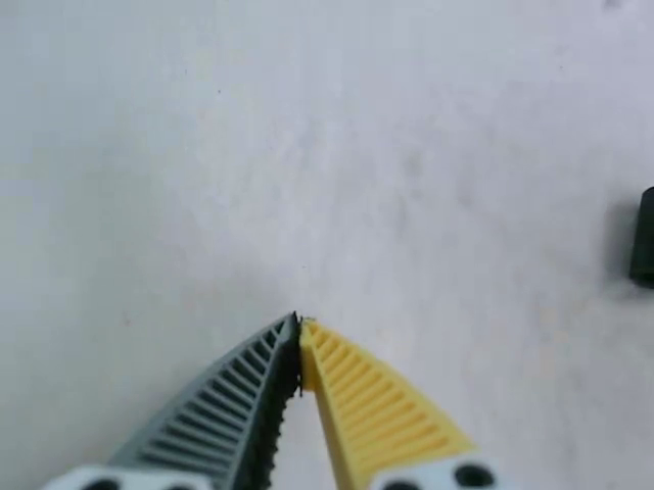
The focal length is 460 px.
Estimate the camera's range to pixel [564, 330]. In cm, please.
15.3
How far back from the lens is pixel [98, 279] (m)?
0.169
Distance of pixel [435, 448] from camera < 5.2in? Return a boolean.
true
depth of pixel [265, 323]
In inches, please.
6.3
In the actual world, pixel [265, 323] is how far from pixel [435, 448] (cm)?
8.8
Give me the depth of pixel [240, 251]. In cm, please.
16.9
